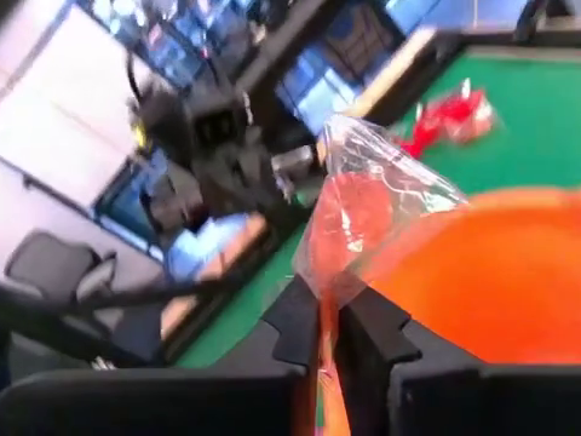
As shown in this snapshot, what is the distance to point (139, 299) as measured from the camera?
1.951 feet

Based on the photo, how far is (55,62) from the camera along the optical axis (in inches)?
109.08

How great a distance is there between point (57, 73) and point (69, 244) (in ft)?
4.32

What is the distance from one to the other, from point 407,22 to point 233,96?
3103 mm

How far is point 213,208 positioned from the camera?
377 mm

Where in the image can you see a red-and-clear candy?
(363, 199)

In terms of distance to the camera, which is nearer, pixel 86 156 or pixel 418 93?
pixel 418 93

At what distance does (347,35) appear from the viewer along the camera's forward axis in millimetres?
2785

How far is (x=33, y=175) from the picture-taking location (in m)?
2.97

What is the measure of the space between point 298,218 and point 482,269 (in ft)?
1.30

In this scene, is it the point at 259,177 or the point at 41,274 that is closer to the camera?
the point at 259,177

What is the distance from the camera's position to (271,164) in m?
0.41

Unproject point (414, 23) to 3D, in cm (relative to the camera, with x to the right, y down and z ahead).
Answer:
(94.6, -148.2, 298.9)

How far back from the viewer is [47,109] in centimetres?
285.4

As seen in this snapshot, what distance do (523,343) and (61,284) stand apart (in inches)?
132.84

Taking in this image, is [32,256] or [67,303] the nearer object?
[67,303]

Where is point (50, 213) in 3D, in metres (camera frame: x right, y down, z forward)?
(-1.895, -0.034, 3.087)

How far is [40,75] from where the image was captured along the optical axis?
2775mm
